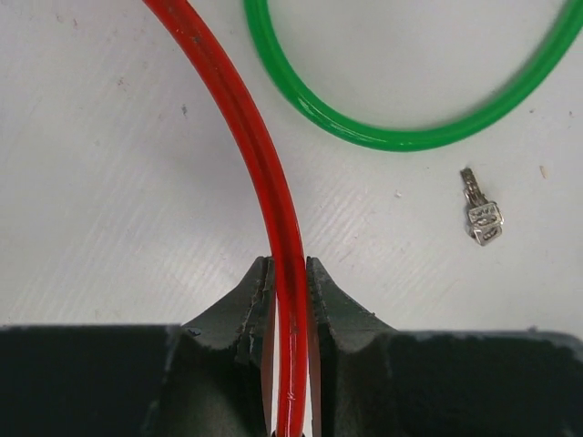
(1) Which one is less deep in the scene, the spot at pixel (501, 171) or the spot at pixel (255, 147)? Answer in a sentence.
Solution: Out of the spot at pixel (501, 171) and the spot at pixel (255, 147), closest to the camera is the spot at pixel (255, 147).
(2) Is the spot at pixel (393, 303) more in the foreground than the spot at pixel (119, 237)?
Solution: No.
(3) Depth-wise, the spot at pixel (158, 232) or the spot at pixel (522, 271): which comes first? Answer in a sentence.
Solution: In the depth comparison of the spot at pixel (158, 232) and the spot at pixel (522, 271), the closer one is the spot at pixel (158, 232).
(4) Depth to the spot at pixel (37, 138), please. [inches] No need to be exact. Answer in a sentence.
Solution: The camera sees the spot at pixel (37, 138) at a depth of 7 inches.
